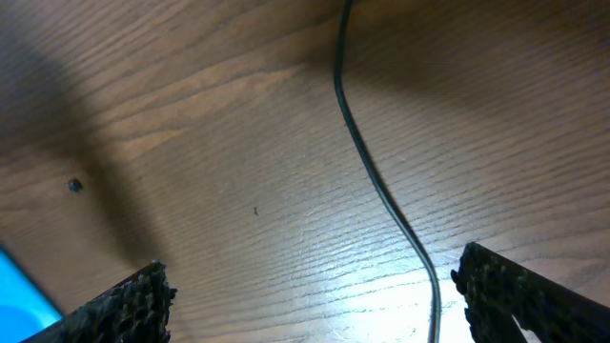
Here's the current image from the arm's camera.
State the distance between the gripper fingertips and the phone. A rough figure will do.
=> around 18 centimetres
